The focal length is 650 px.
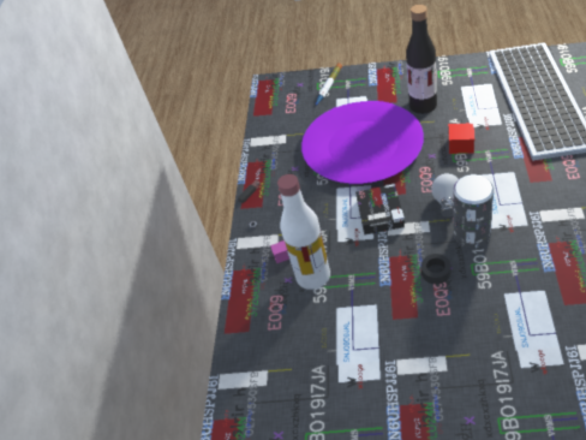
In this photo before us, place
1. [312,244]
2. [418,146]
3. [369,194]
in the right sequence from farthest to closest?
[418,146]
[369,194]
[312,244]

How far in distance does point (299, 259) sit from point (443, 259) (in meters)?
0.244

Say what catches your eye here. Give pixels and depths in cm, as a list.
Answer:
- bulb (444, 192): 114.1 cm
- block (461, 138): 123.5 cm
- bottle (420, 64): 126.8 cm
- box (380, 209): 116.7 cm

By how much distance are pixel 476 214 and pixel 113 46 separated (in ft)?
2.950

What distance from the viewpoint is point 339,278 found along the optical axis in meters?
1.117

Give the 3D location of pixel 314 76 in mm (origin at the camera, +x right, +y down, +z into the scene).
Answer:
(50, -333, 1514)

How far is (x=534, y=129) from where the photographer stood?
1.245 metres

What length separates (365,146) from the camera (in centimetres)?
132.0

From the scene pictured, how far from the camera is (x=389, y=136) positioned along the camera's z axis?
1.326 meters

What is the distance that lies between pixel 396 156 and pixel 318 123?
7.76 inches

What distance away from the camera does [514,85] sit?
1.343m

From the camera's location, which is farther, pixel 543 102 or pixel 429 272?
pixel 543 102

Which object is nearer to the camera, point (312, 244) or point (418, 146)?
point (312, 244)

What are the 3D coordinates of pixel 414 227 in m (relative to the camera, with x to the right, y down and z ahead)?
(0.220, 0.014, 1.159)

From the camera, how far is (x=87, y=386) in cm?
123.6

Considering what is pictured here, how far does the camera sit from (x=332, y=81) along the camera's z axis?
4.834 feet

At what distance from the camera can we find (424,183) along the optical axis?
1.227 metres

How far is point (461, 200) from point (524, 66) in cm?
52.5
